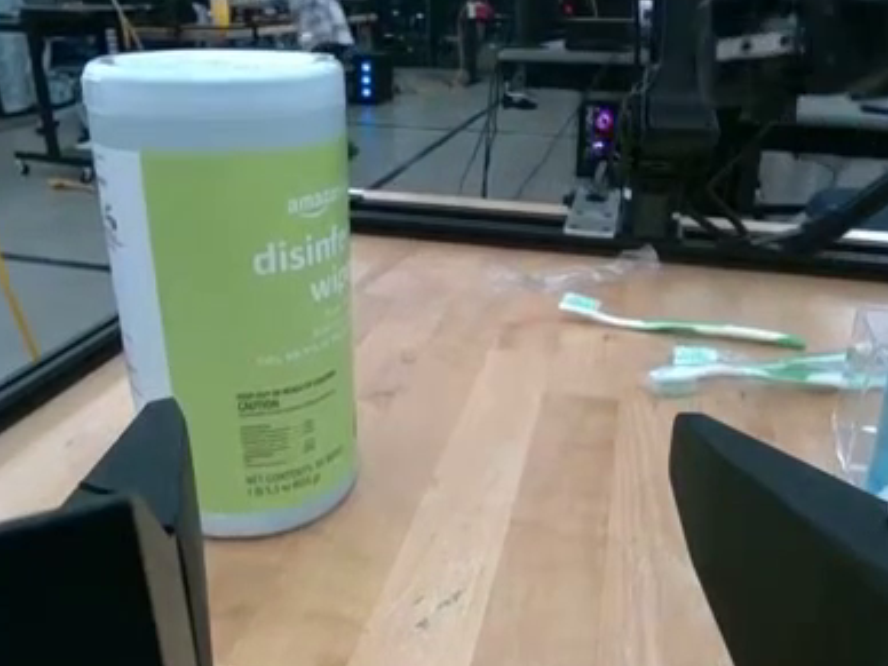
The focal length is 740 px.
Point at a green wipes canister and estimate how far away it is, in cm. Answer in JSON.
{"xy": [216, 122], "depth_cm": 27.1}
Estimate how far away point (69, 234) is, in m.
3.392
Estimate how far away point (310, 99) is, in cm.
28.8
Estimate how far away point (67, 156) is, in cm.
435.6
